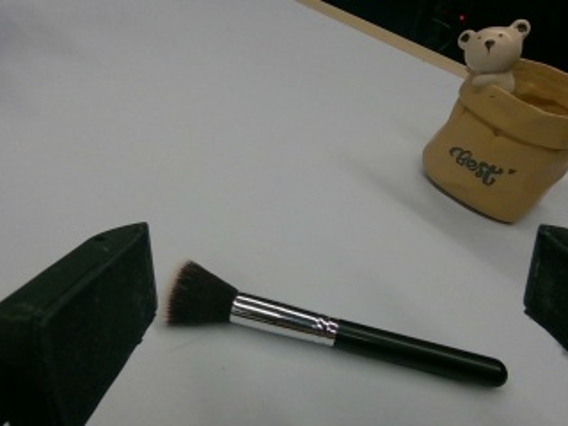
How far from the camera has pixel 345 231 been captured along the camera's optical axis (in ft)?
0.721

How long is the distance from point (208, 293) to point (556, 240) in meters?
0.128

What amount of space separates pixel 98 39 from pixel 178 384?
1.172ft

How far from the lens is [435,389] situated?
0.514 feet

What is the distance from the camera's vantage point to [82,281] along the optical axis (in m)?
0.065

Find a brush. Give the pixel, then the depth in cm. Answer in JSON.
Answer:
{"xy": [322, 329], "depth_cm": 16.2}

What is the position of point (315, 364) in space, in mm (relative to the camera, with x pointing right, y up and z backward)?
(13, -64, -161)

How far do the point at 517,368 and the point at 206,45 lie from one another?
1.262 ft

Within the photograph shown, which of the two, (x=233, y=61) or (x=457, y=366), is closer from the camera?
(x=457, y=366)

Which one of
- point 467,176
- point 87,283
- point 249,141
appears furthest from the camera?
point 249,141

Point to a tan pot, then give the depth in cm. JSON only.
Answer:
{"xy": [513, 151], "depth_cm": 20.4}

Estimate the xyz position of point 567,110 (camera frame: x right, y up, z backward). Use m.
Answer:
(0.174, 0.063, -0.226)

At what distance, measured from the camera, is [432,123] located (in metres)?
0.323

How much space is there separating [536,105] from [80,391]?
282 mm

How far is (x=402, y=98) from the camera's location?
1.159 feet

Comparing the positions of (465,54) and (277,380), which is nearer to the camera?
(277,380)

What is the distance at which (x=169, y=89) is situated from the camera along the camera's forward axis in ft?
1.065

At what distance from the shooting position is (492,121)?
205mm

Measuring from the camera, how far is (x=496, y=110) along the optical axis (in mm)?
202
